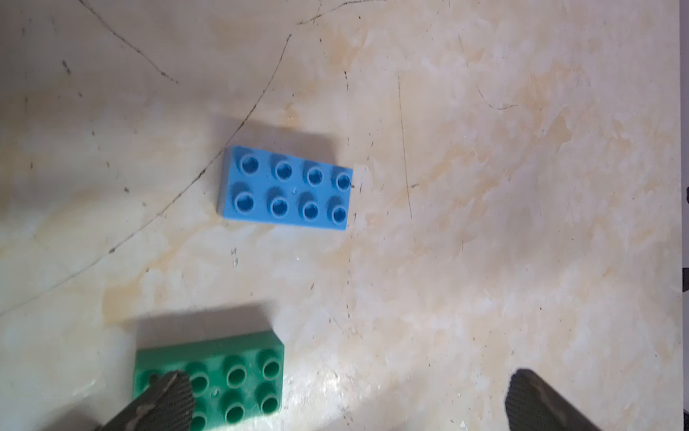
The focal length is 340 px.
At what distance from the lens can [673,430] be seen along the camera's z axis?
0.498 meters

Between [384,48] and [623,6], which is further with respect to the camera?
[623,6]

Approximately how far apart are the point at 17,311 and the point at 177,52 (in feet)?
0.388

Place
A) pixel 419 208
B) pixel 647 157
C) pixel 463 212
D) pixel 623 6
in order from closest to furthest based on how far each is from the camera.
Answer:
pixel 419 208
pixel 463 212
pixel 623 6
pixel 647 157

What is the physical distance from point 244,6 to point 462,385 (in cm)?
27.9

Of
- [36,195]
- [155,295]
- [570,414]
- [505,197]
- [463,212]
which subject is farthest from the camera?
[505,197]

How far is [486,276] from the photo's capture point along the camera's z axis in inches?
10.61

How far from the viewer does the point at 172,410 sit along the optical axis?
90 mm

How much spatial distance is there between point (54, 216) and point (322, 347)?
143 mm

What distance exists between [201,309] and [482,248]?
0.669 ft

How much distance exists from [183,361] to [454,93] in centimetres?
22.3

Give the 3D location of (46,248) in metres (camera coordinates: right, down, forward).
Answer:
(-0.119, 0.012, 0.135)

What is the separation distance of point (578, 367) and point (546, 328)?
80mm

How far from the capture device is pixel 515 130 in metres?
0.275

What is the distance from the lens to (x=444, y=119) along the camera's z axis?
23.5 centimetres

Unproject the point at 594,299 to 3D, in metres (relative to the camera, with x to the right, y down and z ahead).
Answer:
(0.265, 0.083, 0.360)

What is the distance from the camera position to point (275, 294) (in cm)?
18.5

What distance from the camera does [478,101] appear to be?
0.251m

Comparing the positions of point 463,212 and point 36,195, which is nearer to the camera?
point 36,195

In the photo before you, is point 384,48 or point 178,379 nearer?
point 178,379

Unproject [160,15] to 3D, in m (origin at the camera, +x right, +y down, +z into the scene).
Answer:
(-0.082, -0.084, 0.147)

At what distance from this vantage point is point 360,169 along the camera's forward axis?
0.672 ft

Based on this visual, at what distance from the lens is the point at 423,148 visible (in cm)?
22.8
